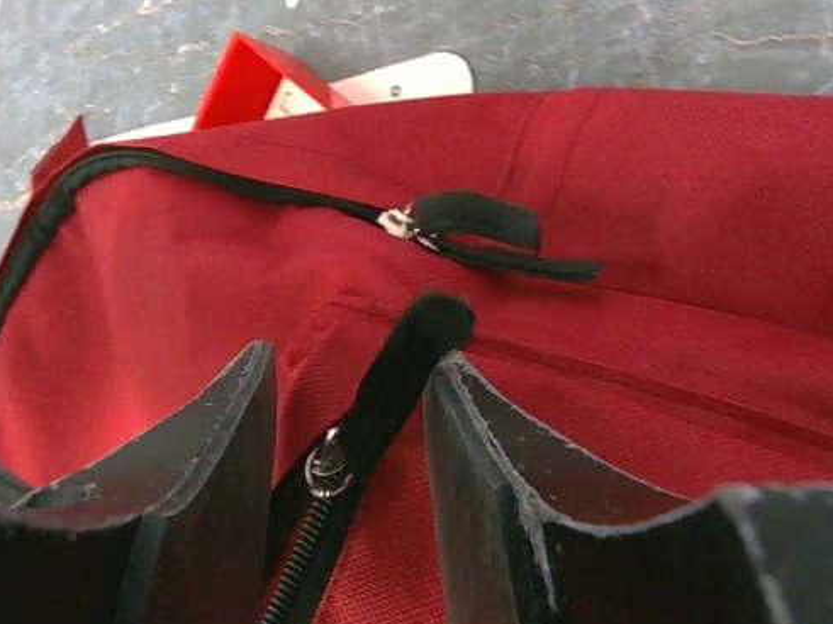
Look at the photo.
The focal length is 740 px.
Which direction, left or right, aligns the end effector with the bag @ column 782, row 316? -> right
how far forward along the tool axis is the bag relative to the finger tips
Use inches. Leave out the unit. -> 0.6
